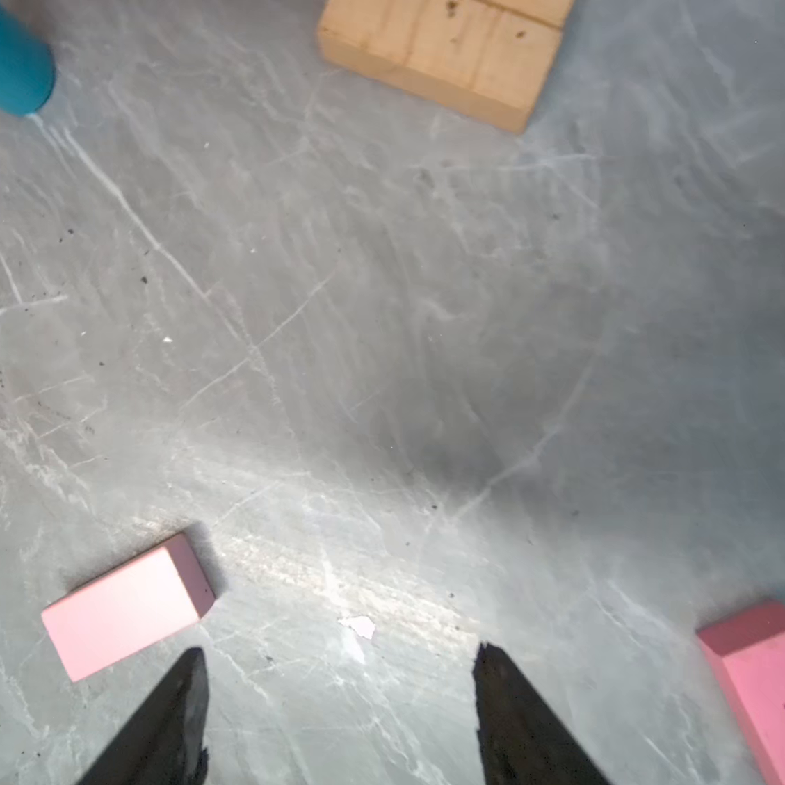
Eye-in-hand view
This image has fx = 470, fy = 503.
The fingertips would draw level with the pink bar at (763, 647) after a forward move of 4 cm.
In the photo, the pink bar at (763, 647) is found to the right of the gripper.
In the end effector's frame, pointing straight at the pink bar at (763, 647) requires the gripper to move down.
